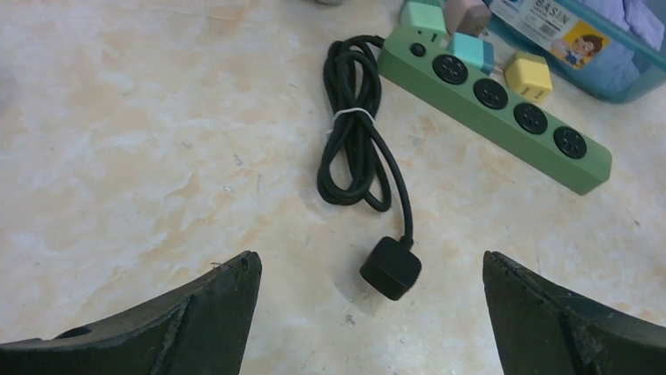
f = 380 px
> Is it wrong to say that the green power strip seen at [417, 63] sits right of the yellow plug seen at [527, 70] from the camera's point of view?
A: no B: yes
B
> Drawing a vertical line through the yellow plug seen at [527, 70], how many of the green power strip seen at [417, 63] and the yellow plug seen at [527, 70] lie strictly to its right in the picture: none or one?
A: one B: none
B
